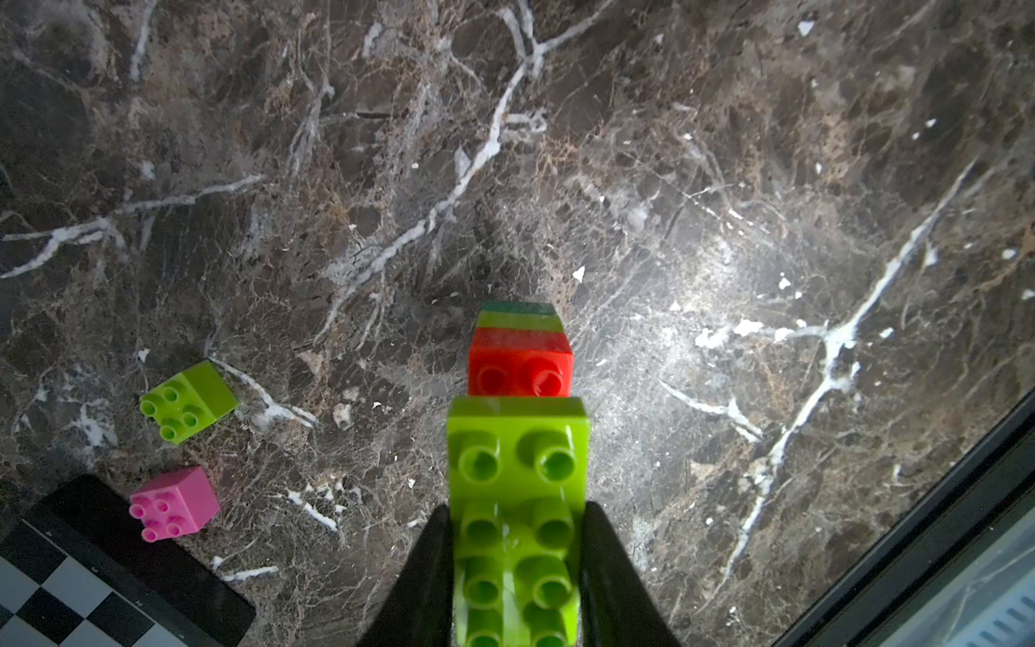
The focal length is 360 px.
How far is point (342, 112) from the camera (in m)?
0.185
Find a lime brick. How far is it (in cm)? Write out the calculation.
Pixel: (187, 402)
Edges: (171, 377), (204, 429)
Size in pixels = √((204 - 171)² + (429 - 377)²) = 62 px
True size ≈ 3.2 cm
Depth = focal length × true size / size in pixels = 360 × 3.2 / 62 = 18.6 cm
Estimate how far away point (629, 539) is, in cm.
23.9
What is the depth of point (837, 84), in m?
0.177
